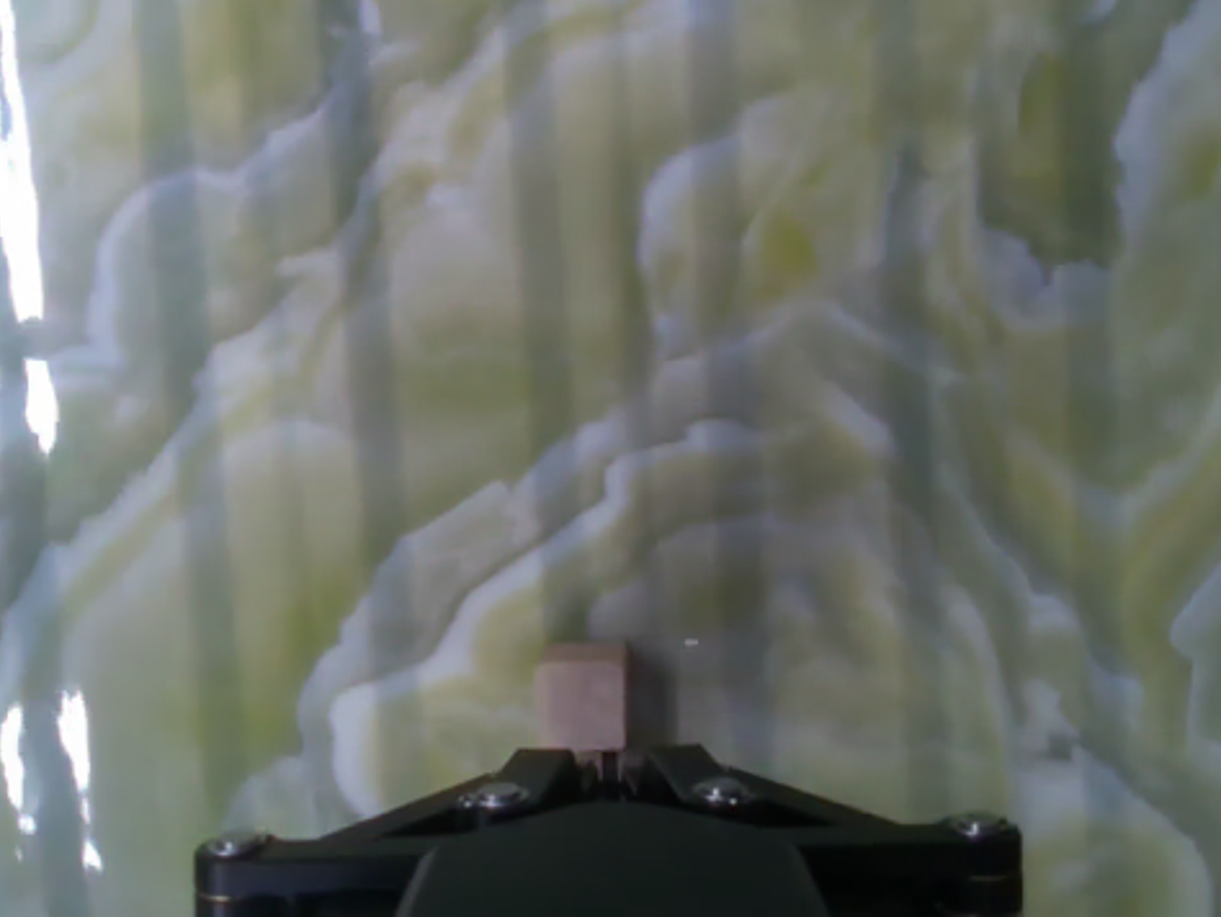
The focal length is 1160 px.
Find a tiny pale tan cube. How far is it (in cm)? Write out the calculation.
Position in the image: (583, 668)
Endpoints: (537, 698), (624, 698)
Apparent span = 624 − 537 = 87 px
Actual span ≈ 1.9 cm
Depth = focal length × actual span / apparent span = 1160 × 1.9 / 87 = 25.3 cm
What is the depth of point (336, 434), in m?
0.259
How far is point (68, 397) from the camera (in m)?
0.259
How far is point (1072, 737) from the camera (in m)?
0.264
